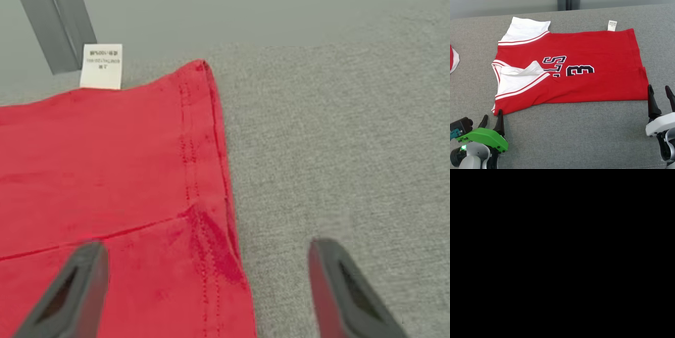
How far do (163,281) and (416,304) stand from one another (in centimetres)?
9.1

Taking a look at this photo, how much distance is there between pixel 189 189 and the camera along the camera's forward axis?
232 millimetres

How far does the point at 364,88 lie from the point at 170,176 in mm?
122

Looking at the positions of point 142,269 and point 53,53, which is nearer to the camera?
point 142,269

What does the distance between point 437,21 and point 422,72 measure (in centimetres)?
8.0

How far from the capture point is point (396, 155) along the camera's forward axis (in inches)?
9.37

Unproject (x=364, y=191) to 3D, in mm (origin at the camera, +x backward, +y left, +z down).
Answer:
(-223, -60, 10)

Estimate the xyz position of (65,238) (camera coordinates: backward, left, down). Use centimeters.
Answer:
(-21.9, 7.1, 3.1)

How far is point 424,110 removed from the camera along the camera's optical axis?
0.869ft

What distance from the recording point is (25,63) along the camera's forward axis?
2.228ft

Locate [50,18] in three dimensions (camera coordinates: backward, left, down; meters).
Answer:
(-0.647, 0.223, -0.191)

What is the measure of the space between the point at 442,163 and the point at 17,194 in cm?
20.3

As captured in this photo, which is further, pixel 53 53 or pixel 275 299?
pixel 53 53

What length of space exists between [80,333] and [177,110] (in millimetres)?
216

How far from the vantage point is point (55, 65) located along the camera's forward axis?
2.251 ft

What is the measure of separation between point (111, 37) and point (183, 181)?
1.593 feet

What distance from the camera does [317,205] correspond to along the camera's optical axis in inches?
8.61

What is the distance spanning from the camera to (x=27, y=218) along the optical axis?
234 mm

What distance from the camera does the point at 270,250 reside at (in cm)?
20.2

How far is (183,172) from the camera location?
24.3 centimetres
